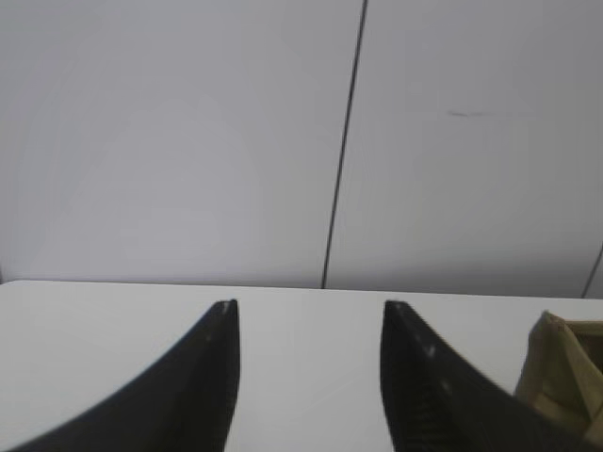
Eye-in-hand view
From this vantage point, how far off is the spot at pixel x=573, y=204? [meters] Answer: approx. 0.620 meters
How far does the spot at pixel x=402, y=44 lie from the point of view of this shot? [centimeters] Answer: approx. 50.3 centimeters
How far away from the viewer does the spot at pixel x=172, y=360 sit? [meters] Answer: approx. 0.087 meters
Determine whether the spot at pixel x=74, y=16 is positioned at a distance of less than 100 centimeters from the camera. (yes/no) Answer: yes
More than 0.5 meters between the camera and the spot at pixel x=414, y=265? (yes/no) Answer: yes
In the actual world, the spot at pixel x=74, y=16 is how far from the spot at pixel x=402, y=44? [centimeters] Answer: approx. 33.4 centimeters
